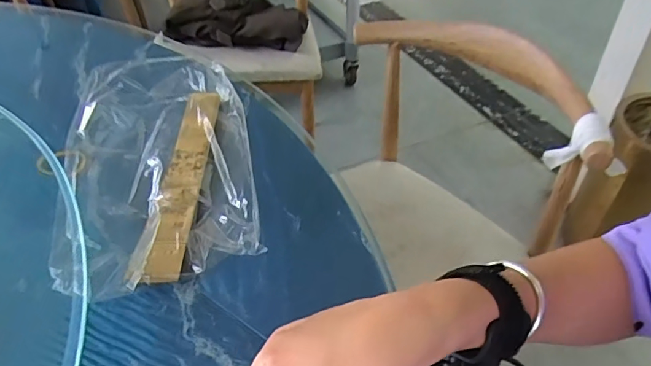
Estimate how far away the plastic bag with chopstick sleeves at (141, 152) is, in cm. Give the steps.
Opposite edges: (149, 43), (149, 284)
Actual span ≈ 23.5 cm
Span in pixels = 284 - 43 = 241 px
Focal length ≈ 490 px
Distance = focal length * actual span / span in pixels = 490 * 23.5 / 241 = 47.8 cm
